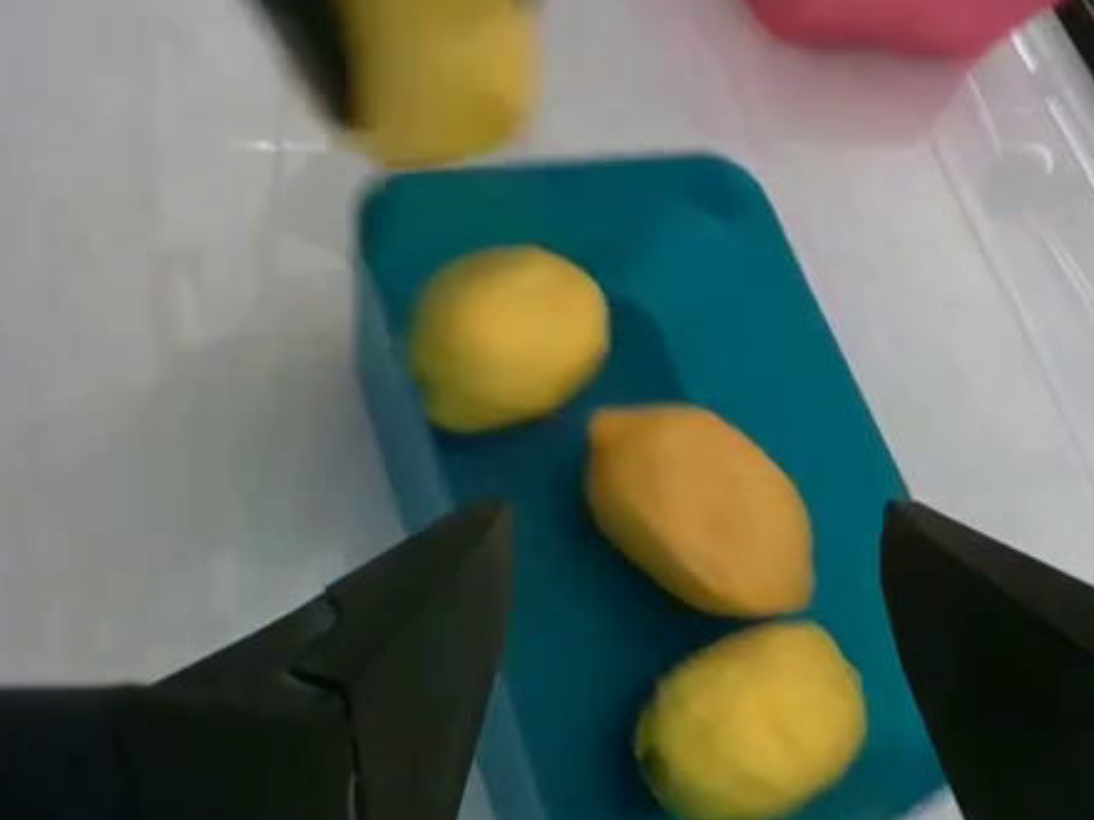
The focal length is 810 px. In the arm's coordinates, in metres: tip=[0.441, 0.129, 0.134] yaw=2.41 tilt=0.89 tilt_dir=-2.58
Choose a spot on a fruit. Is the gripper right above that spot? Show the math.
Fruit: at (426, 48)
Going straight down, the gripper lands at: (505, 670)
Gap right in the picture ≈ -0.047 m
Gap up in the picture ≈ 0.105 m
Picture right, in the arm's axes = (cos(yaw), sin(yaw)) = (cos(2.41), sin(2.41)) = (-0.744, 0.668)
Picture up, in the arm's axes = (-sin(yaw), cos(yaw)) = (-0.668, -0.744)
Move = gap right × picture right + gap up × picture up = -0.047 × (-0.744, 0.668) + 0.105 × (-0.668, -0.744) = (-0.035, -0.110) m
Goal = tip + move = (0.441, 0.129) + (-0.035, -0.110) = (0.406, 0.019) m
Distance to move = √((-0.035)² + (-0.110)²) = 0.115 m
Lined up (within 0.02 m)? 0.115 ≥ 0.02, so no
